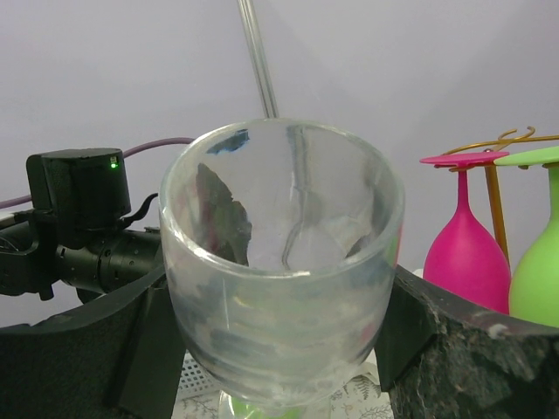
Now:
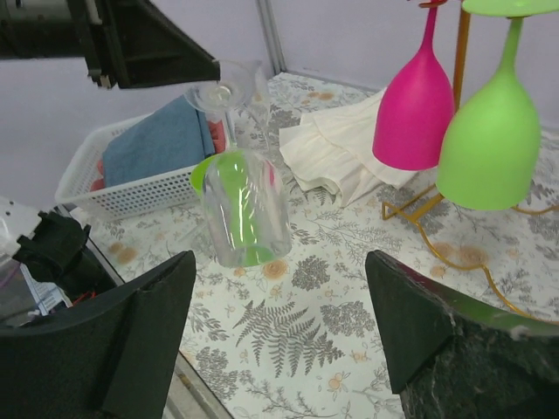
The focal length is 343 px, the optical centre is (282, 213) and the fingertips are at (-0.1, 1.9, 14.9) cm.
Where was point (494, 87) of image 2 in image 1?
[553, 235]
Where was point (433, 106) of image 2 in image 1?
[485, 265]
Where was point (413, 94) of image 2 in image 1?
[460, 254]
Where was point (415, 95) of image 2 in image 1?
[462, 254]
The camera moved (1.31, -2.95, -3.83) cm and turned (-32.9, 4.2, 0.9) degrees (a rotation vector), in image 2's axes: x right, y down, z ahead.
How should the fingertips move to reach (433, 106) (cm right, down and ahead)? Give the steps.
In image 1: (485, 265)
Lens distortion: small
With the camera's turn undone = (485, 265) rotated by (32.9, -4.2, -0.9) degrees = (467, 57)
Shift in y = 57 − 106 = -49 px
Pixels from centre = 57 − 213 = -156 px
Depth = (focal length × move down − pixels from centre × move ahead) / shift = (343 × (-2.95) − (-156) × (-3.83)) / (-49) = (-1011.85 − 597.48) / (-49) = -1609.33 / (-49) = 32.8 cm
Right of the camera = (x − centre x) × depth / focal length = (433 − 282) × 32.8 / 343 = 14.4 cm
Down from the camera = (y − centre y) × depth / focal length = (106 − 213) × 32.8 / 343 = -10.2 cm
From the fingertips = (right, down, depth) − fingertips = (14.4, -10.2, 32.8) − (-0.1, 1.9, 14.9) = (14.5, -12.1, 17.9) cm
Between the fingers? no
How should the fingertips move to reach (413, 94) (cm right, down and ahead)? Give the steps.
In image 1: (460, 254)
Lens distortion: small
With the camera's turn undone = (460, 254) rotated by (32.9, -4.2, -0.9) degrees = (444, 44)
Shift in y = 44 − 94 = -50 px
Pixels from centre = 44 − 213 = -169 px
Depth = (focal length × move down − pixels from centre × move ahead) / shift = (343 × (-2.95) − (-169) × (-3.83)) / (-50) = (-1011.85 − 647.27) / (-50) = -1659.12 / (-50) = 33.2 cm
Right of the camera = (x − centre x) × depth / focal length = (413 − 282) × 33.2 / 343 = 12.7 cm
Down from the camera = (y − centre y) × depth / focal length = (94 − 213) × 33.2 / 343 = -11.5 cm
From the fingertips = (right, down, depth) − fingertips = (12.7, -11.5, 33.2) − (-0.1, 1.9, 14.9) = (12.8, -13.4, 18.3) cm
Between the fingers? no
